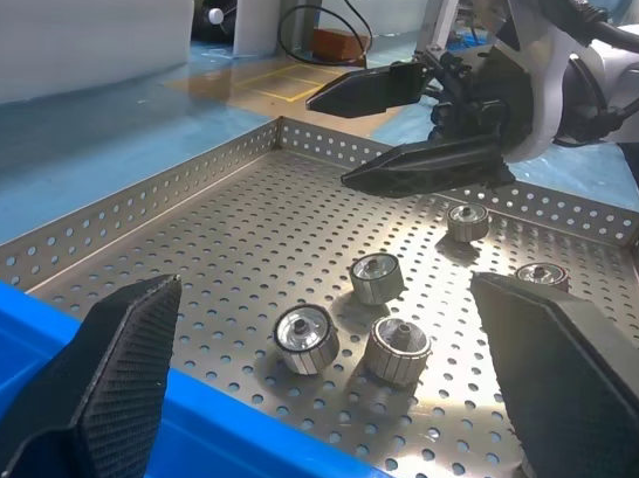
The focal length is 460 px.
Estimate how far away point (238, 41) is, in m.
1.032
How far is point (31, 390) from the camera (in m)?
0.063
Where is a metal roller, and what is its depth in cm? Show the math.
Pixel: (306, 337)
Opposite edges: (292, 308), (321, 369)
Size in the image = sqrt((321 - 292)^2 + (369 - 308)^2) = 68 px
Actual size: about 4.1 cm
Depth = focal length * actual size / size in the image = 460 * 4.1 / 68 = 27.7 cm
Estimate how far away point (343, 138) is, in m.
0.554
